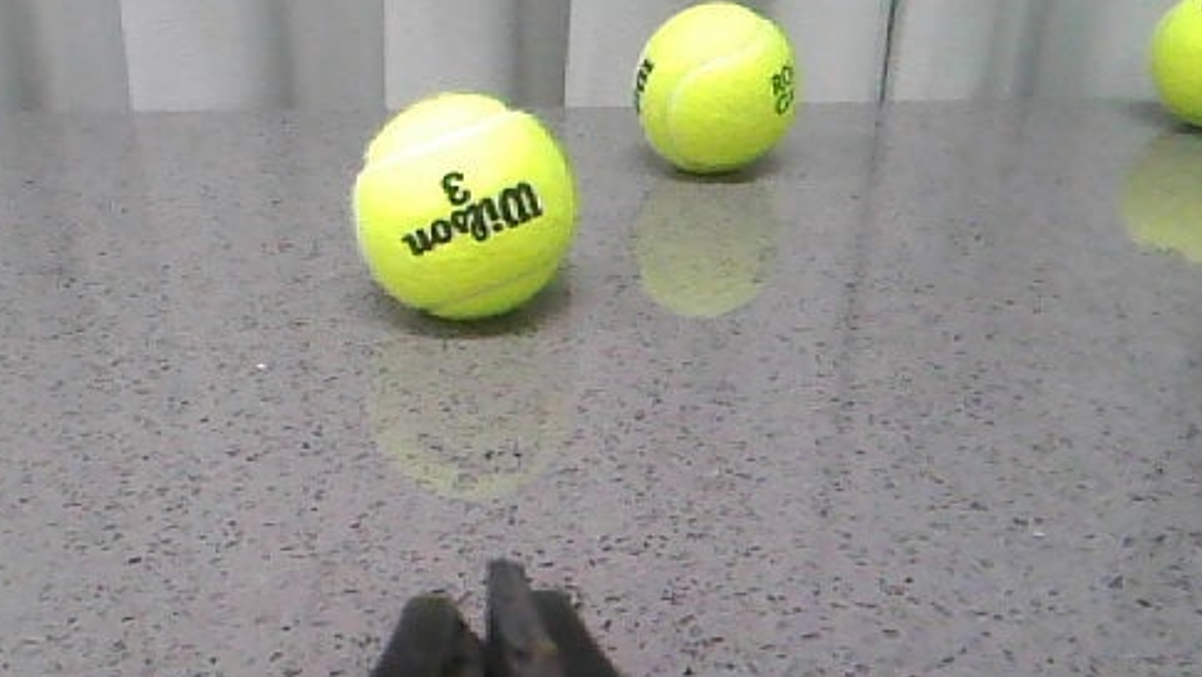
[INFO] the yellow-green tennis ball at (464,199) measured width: 68 millimetres
